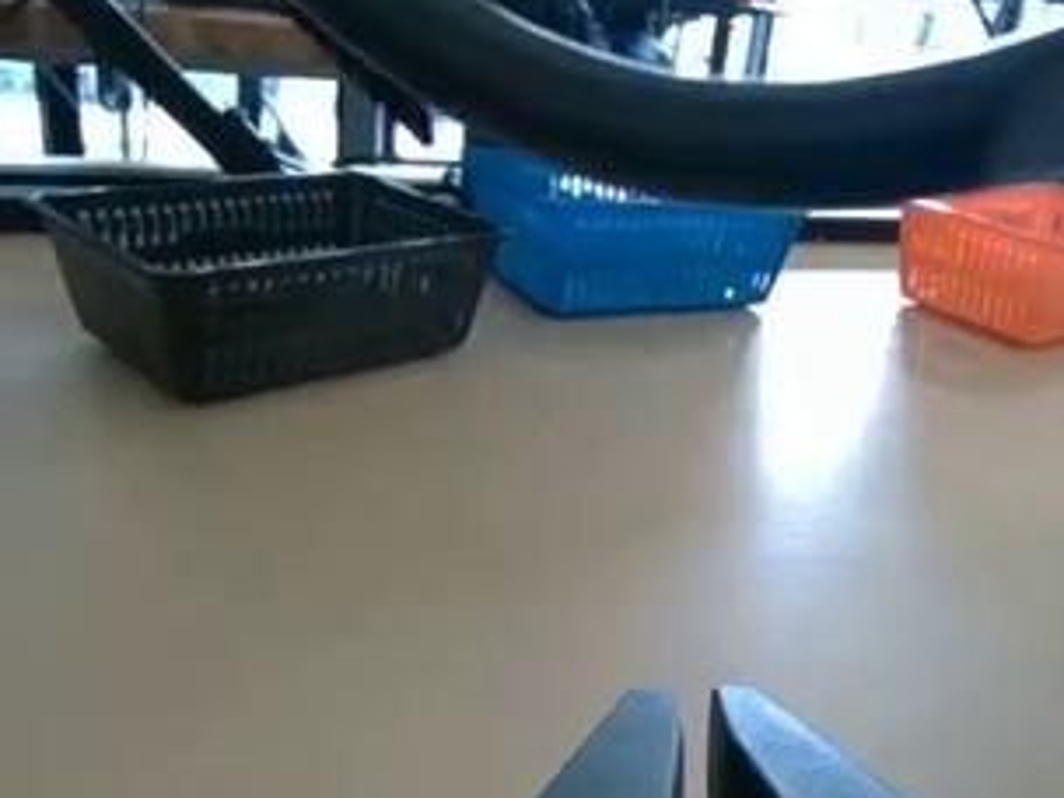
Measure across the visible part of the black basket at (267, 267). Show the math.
Physical size ≈ 16.3 cm
Edges: (72, 301), (487, 267)
Apparent size = √((487 - 72)² + (301 - 267)²) = 416 px
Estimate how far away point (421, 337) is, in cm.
47.6
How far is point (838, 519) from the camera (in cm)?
40.2
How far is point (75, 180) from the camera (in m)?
0.609
